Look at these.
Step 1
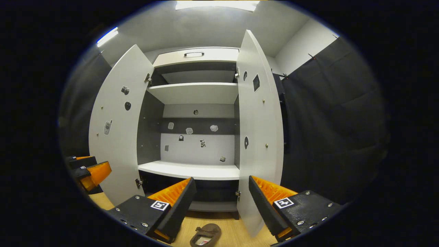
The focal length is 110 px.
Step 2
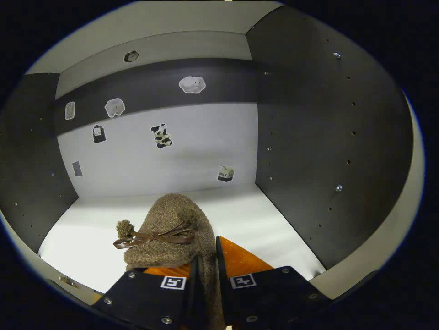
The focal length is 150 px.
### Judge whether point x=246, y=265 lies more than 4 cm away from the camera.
Yes.

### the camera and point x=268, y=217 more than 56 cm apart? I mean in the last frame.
No.

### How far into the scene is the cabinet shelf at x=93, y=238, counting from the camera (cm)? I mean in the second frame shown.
About 15.8 cm.

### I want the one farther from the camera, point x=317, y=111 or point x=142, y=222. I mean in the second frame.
Looks like point x=142, y=222.

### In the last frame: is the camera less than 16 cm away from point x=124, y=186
No.

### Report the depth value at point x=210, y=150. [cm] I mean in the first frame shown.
Looks like 69.5 cm.

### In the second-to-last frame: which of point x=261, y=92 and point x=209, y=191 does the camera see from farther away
Point x=209, y=191 sits farther back.

